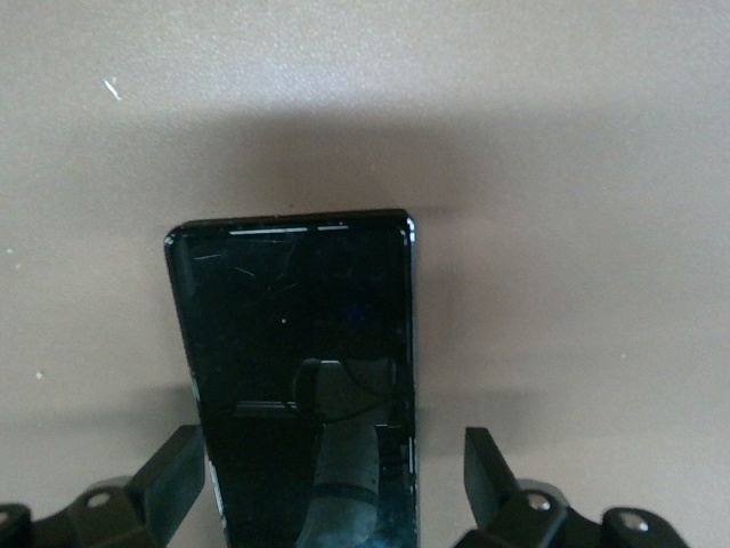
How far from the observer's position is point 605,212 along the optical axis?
0.444ft

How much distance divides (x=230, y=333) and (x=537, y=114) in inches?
4.31

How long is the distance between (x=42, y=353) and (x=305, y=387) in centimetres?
8.9

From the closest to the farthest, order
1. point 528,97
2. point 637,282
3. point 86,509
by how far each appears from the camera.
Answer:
1. point 86,509
2. point 528,97
3. point 637,282

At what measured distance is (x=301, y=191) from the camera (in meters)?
0.130

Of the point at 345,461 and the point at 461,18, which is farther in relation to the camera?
the point at 345,461

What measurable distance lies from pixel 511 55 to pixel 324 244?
73 millimetres

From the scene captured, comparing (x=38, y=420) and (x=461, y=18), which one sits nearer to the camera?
(x=461, y=18)

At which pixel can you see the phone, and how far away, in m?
(293, 377), 0.136 m

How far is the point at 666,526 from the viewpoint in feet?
0.310

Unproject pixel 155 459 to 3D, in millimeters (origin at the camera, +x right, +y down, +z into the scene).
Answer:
(-60, 52, 124)

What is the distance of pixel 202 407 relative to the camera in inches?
5.52

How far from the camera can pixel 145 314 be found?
14.1 cm

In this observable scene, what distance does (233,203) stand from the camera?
130 millimetres

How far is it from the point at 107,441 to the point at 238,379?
0.210 feet

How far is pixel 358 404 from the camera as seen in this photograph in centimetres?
13.9

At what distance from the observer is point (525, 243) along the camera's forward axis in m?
0.138

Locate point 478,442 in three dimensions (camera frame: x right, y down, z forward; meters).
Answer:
(0.033, 0.050, 0.133)
